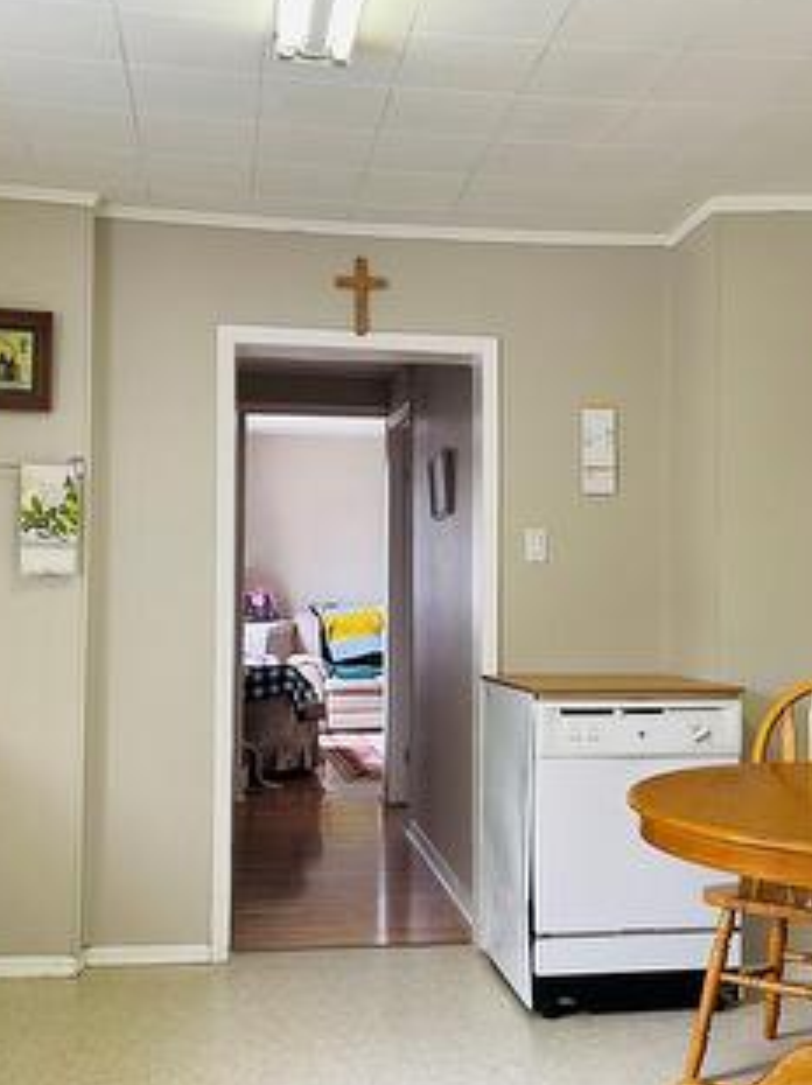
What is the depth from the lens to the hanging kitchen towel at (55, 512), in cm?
343.4
